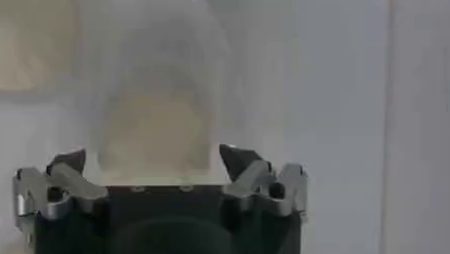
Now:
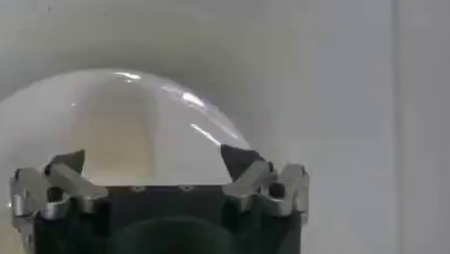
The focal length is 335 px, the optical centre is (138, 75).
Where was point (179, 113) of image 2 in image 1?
out of view
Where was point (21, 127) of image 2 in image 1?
out of view
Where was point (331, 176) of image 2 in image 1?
[313, 69]
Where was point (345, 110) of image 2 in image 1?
out of view
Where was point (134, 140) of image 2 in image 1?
[55, 9]
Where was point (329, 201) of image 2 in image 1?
[309, 98]
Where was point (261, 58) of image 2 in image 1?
out of view
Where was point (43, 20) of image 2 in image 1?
out of view
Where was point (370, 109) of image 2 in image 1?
out of view
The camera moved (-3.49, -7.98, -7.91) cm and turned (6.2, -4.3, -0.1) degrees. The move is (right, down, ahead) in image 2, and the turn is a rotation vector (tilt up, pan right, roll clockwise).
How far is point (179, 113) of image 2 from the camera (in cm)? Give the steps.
Match in image 1: out of view, so can't triangulate
Depth ≈ 30.9 cm
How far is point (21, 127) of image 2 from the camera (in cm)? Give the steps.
Match in image 1: out of view, so can't triangulate
Depth ≈ 28.7 cm
